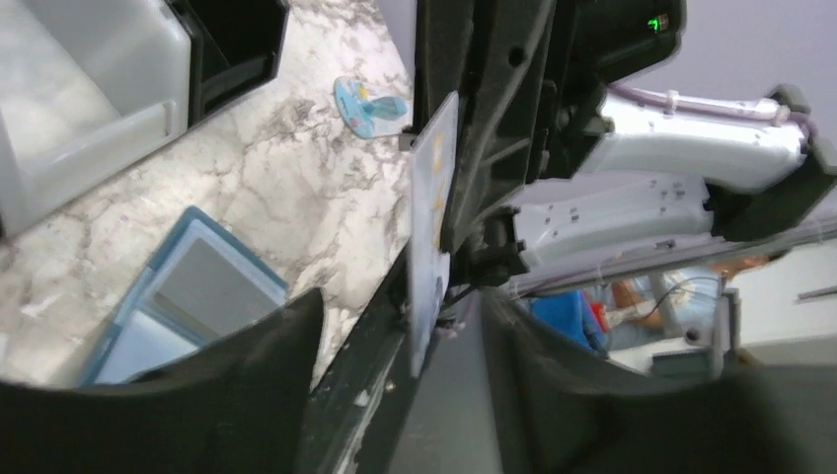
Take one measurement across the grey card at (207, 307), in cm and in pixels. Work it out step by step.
Physical size: about 5.3 cm
Edges: (189, 328), (239, 271)
Apparent size = sqrt((239 - 189)^2 + (328 - 271)^2) = 76 px
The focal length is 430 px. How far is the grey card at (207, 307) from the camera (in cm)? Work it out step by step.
Depth = focal length * physical size / apparent size = 430 * 5.3 / 76 = 30.0 cm
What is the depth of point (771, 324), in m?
2.290
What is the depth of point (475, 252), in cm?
51.8
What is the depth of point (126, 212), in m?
0.266
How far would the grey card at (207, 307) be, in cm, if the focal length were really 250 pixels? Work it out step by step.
Depth = focal length * physical size / apparent size = 250 * 5.3 / 76 = 17.4 cm
